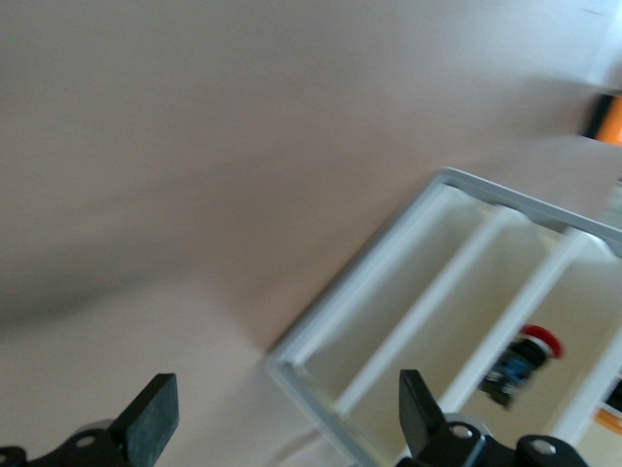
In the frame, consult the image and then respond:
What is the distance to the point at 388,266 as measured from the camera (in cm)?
38.0

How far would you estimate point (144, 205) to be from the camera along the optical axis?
218mm

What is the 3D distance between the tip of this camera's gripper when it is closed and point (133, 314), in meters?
0.14

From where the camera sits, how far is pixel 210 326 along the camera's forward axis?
30.1 cm

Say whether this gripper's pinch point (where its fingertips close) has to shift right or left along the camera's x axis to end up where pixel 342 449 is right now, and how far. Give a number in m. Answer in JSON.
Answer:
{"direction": "right", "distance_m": 0.033}

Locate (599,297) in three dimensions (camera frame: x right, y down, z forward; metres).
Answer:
(0.263, 0.055, 0.344)

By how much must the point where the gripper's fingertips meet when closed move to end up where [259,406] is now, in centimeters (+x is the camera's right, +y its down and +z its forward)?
(-4.9, 12.0, 24.3)

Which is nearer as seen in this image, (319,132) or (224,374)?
(319,132)

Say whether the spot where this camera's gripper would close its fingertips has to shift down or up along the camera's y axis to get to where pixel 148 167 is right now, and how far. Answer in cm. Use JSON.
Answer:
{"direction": "up", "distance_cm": 10.1}

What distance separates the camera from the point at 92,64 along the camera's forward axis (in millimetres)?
171

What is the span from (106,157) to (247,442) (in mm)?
362

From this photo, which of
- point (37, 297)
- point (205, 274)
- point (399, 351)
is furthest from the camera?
point (399, 351)

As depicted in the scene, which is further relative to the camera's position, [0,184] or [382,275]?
[382,275]

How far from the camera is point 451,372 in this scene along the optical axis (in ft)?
1.03

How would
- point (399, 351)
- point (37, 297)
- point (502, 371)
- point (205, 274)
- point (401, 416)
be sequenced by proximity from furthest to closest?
point (502, 371), point (399, 351), point (205, 274), point (37, 297), point (401, 416)

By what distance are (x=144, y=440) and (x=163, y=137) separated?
0.15m

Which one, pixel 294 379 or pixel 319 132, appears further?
pixel 294 379

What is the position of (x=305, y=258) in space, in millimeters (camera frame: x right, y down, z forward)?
(-8, 19, 340)

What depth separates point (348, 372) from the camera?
0.34 meters

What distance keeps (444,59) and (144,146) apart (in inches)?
10.77

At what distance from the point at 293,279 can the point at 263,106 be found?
0.528 feet

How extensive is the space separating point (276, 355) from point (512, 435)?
0.25 metres

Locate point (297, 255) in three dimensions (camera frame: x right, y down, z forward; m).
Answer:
(-0.014, 0.015, 0.331)

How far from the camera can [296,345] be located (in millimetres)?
359

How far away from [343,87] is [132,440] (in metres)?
0.25

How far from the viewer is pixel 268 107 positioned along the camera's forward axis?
242 millimetres

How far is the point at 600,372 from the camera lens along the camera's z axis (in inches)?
11.45
